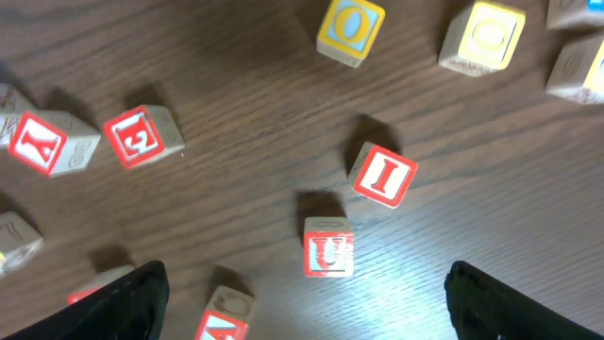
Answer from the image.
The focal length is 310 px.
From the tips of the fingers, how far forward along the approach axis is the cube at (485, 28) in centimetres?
11.3
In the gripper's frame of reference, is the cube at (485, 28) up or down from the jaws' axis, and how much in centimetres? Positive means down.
-6.9
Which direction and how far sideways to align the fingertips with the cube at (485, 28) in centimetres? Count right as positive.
10.0
